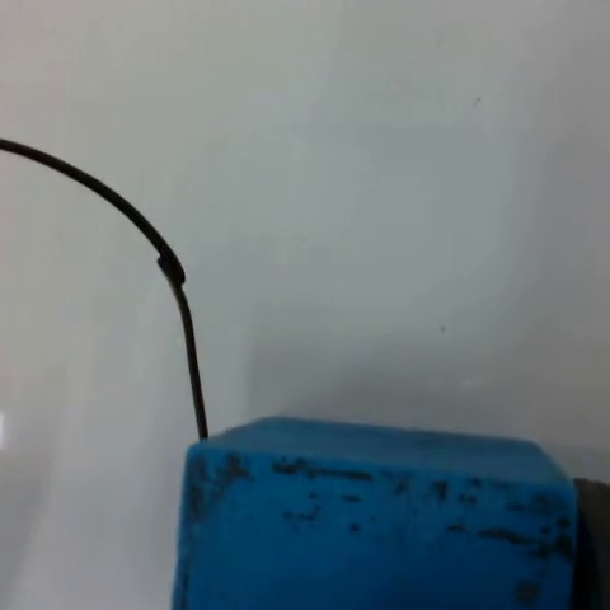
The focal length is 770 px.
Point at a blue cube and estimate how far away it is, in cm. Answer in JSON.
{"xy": [308, 515], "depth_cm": 10.0}
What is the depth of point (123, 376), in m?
0.156
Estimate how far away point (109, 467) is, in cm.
15.5
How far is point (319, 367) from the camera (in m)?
0.149
